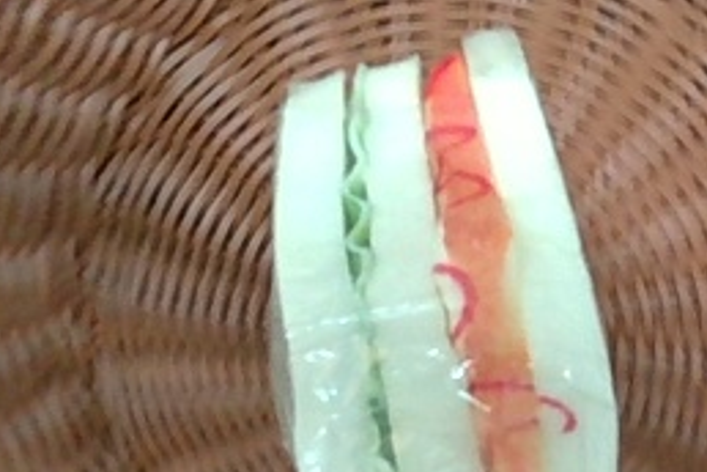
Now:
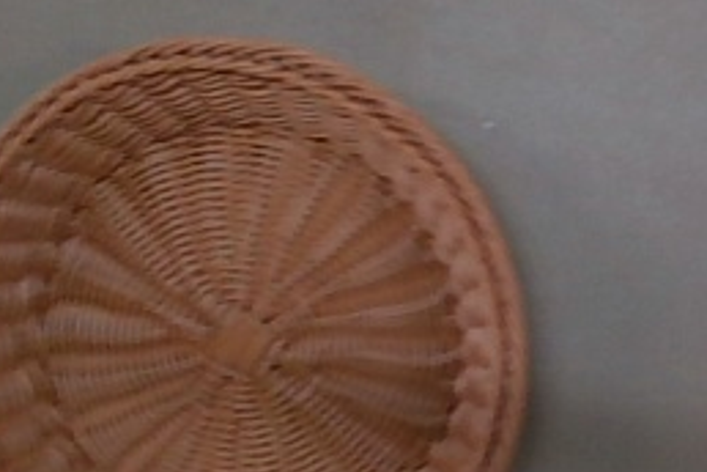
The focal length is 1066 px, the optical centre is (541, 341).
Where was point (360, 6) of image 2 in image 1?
out of view
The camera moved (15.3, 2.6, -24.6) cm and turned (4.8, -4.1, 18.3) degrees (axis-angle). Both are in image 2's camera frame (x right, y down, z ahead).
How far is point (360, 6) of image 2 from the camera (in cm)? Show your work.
In image 1: out of view, so can't triangulate
Depth ≈ 53.0 cm
